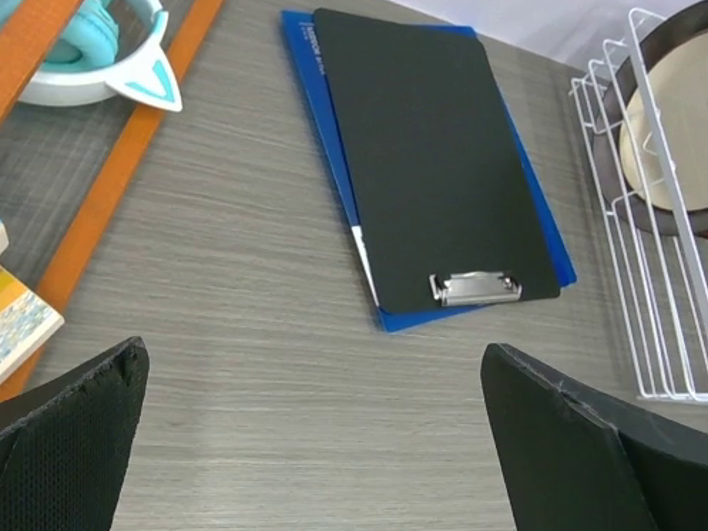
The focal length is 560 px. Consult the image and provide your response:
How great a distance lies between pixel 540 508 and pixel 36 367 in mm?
339

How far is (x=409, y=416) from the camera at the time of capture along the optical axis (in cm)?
45.0

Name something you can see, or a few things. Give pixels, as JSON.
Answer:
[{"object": "rack", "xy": [673, 293]}]

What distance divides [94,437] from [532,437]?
8.9 centimetres

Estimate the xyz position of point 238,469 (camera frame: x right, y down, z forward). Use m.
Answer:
(-0.080, 0.142, 0.381)

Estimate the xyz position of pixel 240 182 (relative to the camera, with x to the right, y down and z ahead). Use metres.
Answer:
(-0.093, -0.067, 0.456)

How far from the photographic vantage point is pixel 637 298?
611mm

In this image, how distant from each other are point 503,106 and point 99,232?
1.451 ft

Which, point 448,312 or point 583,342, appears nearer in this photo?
point 448,312

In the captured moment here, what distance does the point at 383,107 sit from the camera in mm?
538

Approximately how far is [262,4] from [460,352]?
0.370 m

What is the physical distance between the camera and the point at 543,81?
2.196ft

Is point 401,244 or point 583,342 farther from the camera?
point 583,342

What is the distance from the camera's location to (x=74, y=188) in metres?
0.394

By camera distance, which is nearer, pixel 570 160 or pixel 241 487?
pixel 241 487

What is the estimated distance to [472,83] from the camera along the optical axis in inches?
23.97

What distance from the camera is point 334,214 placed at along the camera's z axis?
48.4 centimetres

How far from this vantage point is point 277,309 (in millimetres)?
433
